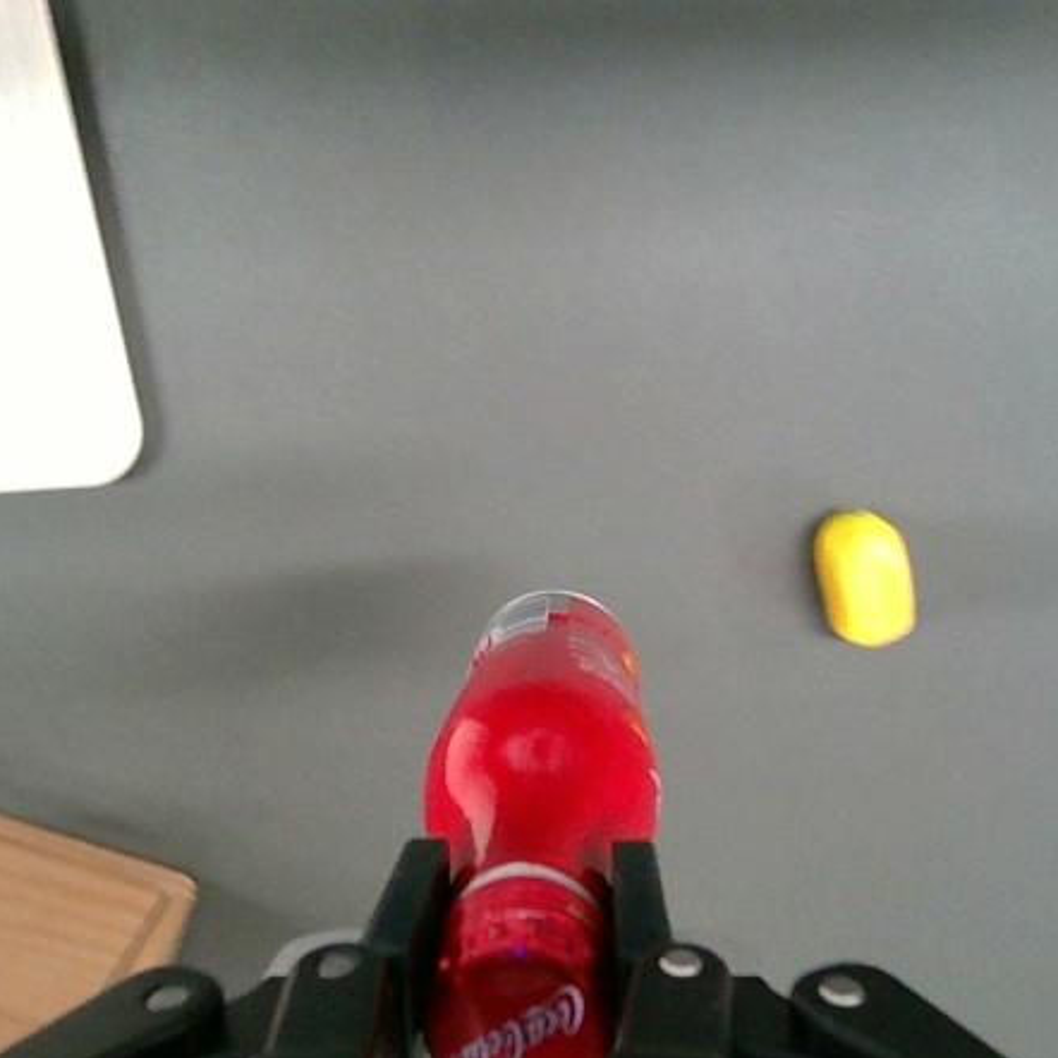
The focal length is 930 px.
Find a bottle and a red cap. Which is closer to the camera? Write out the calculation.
Bottle: at (542, 771), depth ≈ 16.0 cm
Red cap: at (520, 1030), depth ≈ 11.9 cm
Compare the depths: 11.9 < 16.0
Closer to the camera: red cap
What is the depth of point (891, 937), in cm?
64.6
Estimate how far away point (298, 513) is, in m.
0.523
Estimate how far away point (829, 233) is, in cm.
48.6
